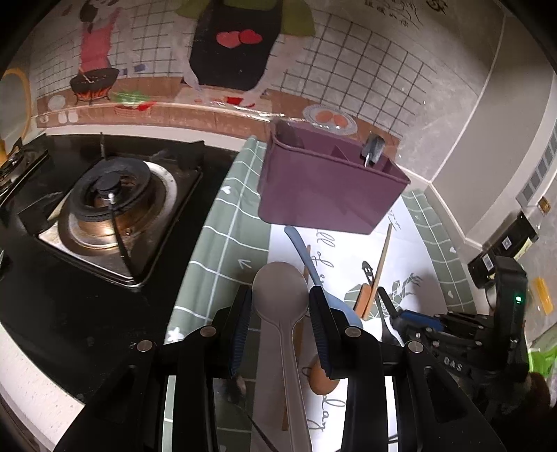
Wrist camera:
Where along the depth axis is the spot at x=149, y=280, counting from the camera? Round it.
About 17 cm
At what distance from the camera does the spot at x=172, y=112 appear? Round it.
About 37 cm
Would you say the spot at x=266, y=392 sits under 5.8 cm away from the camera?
No
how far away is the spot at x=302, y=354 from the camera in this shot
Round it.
About 17 cm
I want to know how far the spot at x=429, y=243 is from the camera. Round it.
About 35 cm
